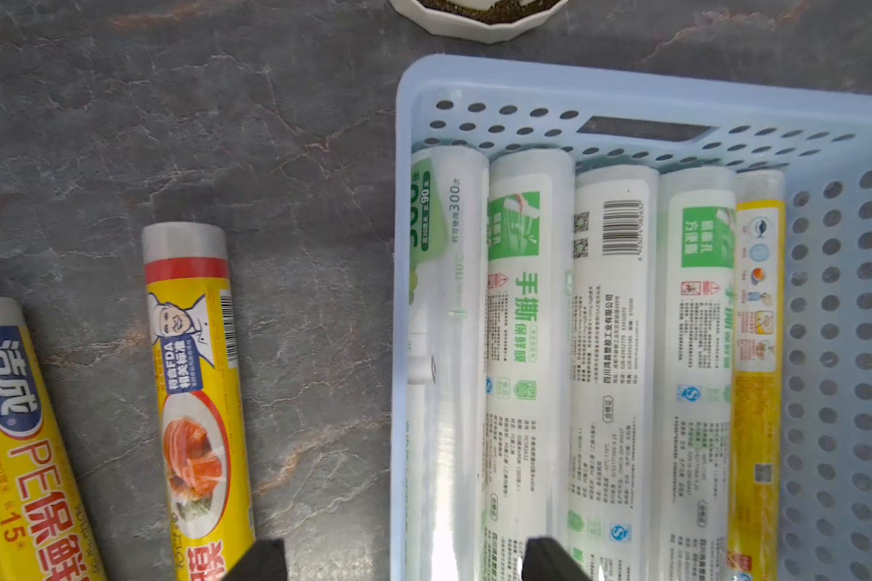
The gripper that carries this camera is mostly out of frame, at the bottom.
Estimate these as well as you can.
- Estimate how far the white plastic wrap roll at <534, 175> sits to the left or right of the gripper tips. I need it in cm.
= right by 7.0
- What's the planar correction from the current tool axis to the light-blue basket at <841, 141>? I need it in cm.
= right by 21.9, then up by 8.2
- Work out how far the light-blue basket is from the camera's viewpoint. I need it in cm. Digits only.
= 19.1
- how far forward must the claw go to be level with the white plastic wrap roll at <534, 175>
I need it in cm. Digits only.
= 14.8
